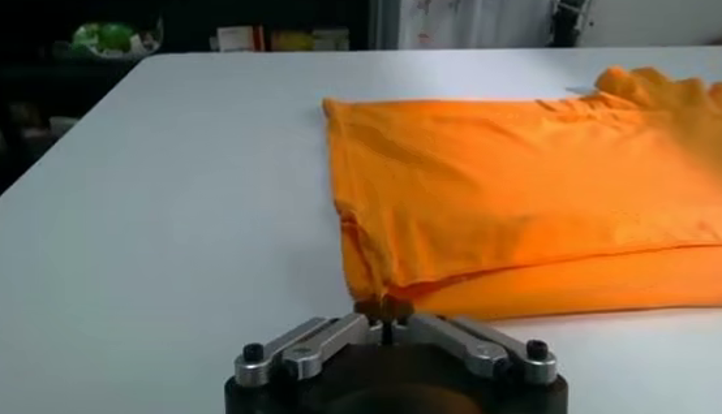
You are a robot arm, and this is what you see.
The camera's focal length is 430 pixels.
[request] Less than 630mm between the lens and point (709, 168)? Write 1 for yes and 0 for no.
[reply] 1
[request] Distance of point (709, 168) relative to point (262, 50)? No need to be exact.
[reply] 1671mm
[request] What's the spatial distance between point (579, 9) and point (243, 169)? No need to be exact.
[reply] 1815mm
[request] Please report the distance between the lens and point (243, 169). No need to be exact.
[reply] 357mm
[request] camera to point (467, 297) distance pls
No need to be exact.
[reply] 246mm
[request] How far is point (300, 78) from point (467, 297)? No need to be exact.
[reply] 388mm
